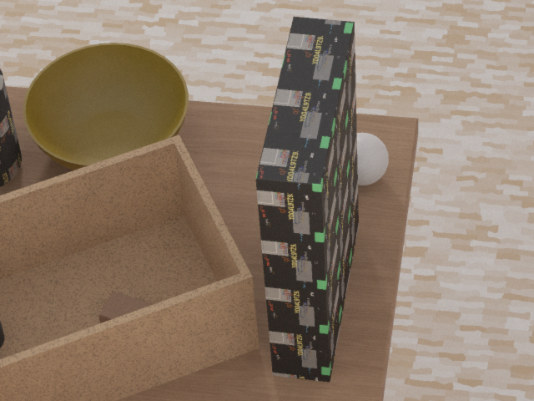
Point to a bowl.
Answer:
[104,103]

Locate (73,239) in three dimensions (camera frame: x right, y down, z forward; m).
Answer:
(-0.202, 0.041, 1.961)

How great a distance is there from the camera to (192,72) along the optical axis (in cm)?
334.1

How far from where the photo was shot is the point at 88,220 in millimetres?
1948

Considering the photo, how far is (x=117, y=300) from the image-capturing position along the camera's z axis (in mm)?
1911

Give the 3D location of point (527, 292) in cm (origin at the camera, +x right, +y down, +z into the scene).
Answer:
(41.7, 14.8, 299.6)

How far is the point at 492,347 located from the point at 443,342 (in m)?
0.08

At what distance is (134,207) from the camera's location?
1962 millimetres

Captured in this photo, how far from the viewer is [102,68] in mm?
2107

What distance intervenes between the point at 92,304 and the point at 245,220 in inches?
7.50

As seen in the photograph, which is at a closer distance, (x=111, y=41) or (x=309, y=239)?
(x=309, y=239)

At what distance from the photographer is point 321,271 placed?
1.72m

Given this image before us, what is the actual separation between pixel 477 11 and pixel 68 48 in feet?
2.45

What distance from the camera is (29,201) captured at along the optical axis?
1891 mm

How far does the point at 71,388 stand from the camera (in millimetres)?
1816

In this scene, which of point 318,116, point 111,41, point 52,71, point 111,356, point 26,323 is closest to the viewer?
point 318,116

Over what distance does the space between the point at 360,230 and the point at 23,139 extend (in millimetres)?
398

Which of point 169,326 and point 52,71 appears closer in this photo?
point 169,326
